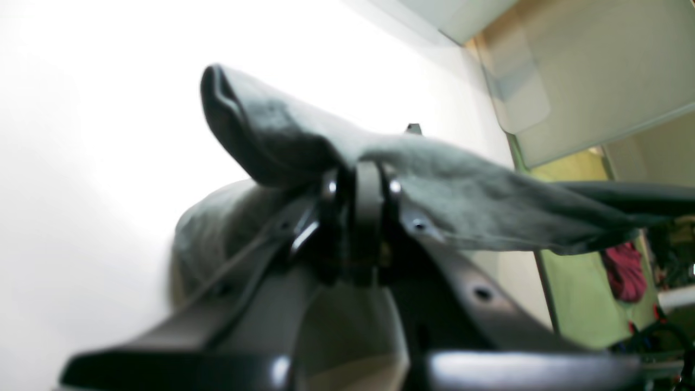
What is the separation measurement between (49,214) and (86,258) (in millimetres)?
47

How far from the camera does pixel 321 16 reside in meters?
0.51

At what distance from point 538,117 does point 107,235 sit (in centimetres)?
82.1

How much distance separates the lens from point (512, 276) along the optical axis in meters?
0.56

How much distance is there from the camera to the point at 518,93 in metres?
0.73

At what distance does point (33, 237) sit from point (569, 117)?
862mm

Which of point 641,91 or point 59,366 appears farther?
point 641,91

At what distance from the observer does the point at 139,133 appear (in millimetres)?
296

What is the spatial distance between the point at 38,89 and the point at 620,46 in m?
0.88

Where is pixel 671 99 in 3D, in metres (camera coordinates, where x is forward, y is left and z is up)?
(0.501, -0.553, 0.172)

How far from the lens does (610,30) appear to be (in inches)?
22.52

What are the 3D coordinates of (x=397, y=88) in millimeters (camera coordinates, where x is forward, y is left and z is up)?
(563, -84, 210)

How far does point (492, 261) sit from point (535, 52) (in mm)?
516

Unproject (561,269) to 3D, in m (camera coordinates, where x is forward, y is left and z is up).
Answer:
(0.678, -0.480, -0.163)

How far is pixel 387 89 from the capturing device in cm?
54.4

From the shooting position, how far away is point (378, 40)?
57.7 cm

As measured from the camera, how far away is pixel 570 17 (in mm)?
629

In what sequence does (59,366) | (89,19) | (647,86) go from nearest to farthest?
1. (59,366)
2. (89,19)
3. (647,86)

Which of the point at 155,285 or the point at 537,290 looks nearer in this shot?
the point at 155,285

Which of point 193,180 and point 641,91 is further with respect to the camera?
point 641,91

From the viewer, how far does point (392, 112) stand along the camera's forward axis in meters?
0.53

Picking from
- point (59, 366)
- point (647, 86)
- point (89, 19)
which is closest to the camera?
point (59, 366)

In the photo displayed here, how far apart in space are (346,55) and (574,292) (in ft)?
2.35
